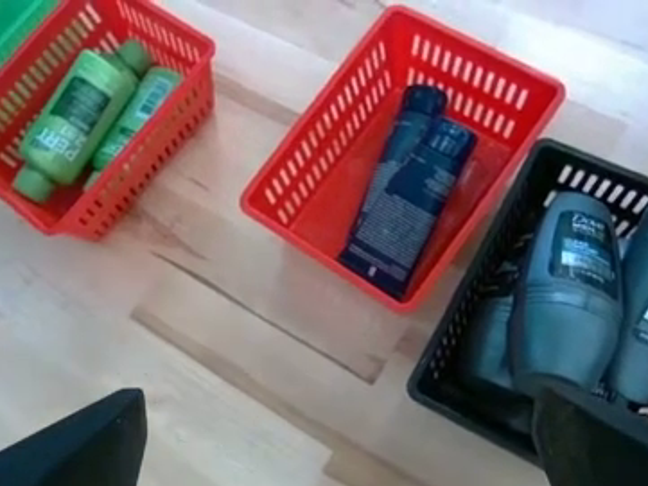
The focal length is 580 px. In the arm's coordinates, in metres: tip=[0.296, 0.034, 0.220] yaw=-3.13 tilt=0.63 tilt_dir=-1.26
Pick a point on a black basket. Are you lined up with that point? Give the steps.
Black basket: pixel (460, 320)
Spot straight below the gripper: (403, 447)
Error right in the image ≈ 0.033 m
Error up in the image ≈ 0.065 m
Image right, in the arm's axes = (cos(yaw), sin(yaw)) = (cos(-3.13), sin(-3.13)) = (-1.000, -0.012)
Image up, in the arm's axes = (-sin(yaw), cos(yaw)) = (0.012, -1.000)
Move = error right × image right + error up × image up = 0.033 × (-1.000, -0.012) + 0.065 × (0.012, -1.000) = (-0.032, -0.065) m
New position = tip + move = (0.296, 0.034) + (-0.032, -0.065) = (0.264, -0.031) m
Length of the move = √((-0.032)² + (-0.065)²) = 0.072 m
Lined up (within 0.02 m)? 0.072 ≥ 0.02, so no
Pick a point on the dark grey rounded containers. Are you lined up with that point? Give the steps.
Dark grey rounded containers: pixel (571, 309)
Spot straight below the gripper: (403, 447)
Error right in the image ≈ 0.075 m
Error up in the image ≈ 0.054 m
Image right, in the arm's axes = (cos(yaw), sin(yaw)) = (cos(-3.13), sin(-3.13)) = (-1.000, -0.012)
Image up, in the arm's axes = (-sin(yaw), cos(yaw)) = (0.012, -1.000)
Move = error right × image right + error up × image up = 0.075 × (-1.000, -0.012) + 0.054 × (0.012, -1.000) = (-0.074, -0.055) m
New position = tip + move = (0.296, 0.034) + (-0.074, -0.055) = (0.222, -0.021) m
Length of the move = √((-0.074)² + (-0.055)²) = 0.092 m
Lined up (within 0.02 m)? 0.092 ≥ 0.02, so no
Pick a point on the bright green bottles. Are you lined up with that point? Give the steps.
Bright green bottles: pixel (72, 112)
Spot straight below the gripper: (403, 447)
Error right in the image ≈ -0.194 m
Error up in the image ≈ 0.202 m
Image right, in the arm's axes = (cos(yaw), sin(yaw)) = (cos(-3.13), sin(-3.13)) = (-1.000, -0.012)
Image up, in the arm's axes = (-sin(yaw), cos(yaw)) = (0.012, -1.000)
Move = error right × image right + error up × image up = -0.194 × (-1.000, -0.012) + 0.202 × (0.012, -1.000) = (0.196, -0.200) m
New position = tip + move = (0.296, 0.034) + (0.196, -0.200) = (0.492, -0.166) m
Length of the move = √(0.196² + (-0.200)²) = 0.280 m
Lined up (within 0.02 m)? 0.280 ≥ 0.02, so no
